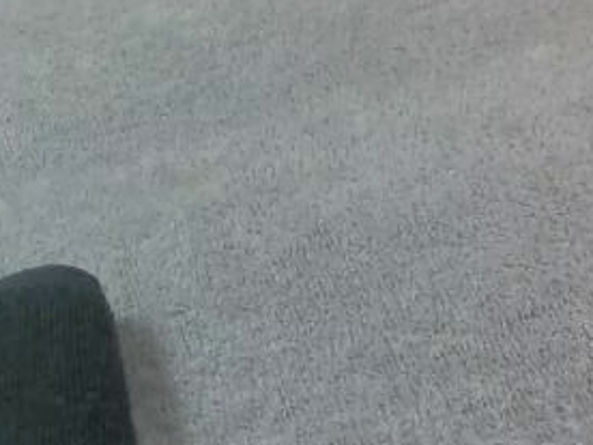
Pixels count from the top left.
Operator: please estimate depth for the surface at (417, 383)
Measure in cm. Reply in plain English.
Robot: From the viewpoint of this photo, the surface at (417, 383) is 38.2 cm away.
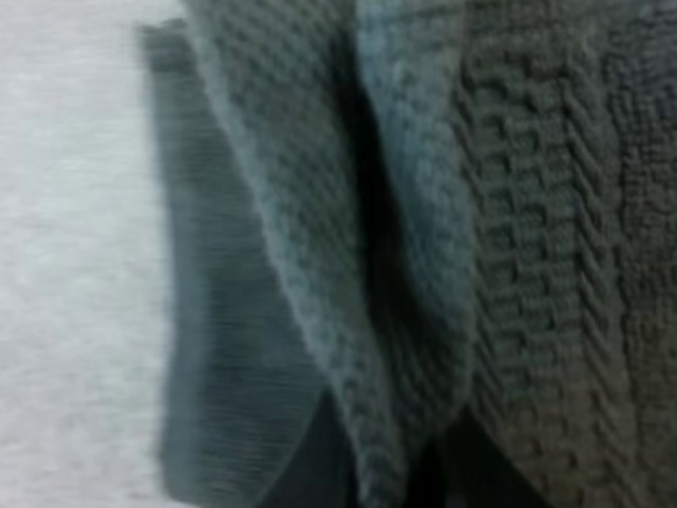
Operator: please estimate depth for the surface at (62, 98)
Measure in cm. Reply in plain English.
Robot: From the viewpoint of this photo, the surface at (62, 98) is 24.0 cm away.
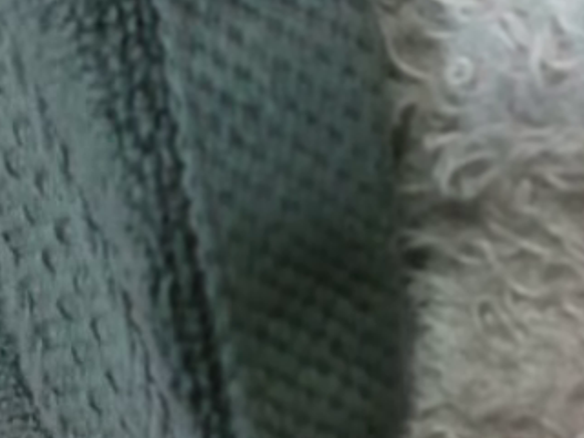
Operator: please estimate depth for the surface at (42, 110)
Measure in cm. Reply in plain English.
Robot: From the viewpoint of this photo, the surface at (42, 110) is 12.8 cm away.
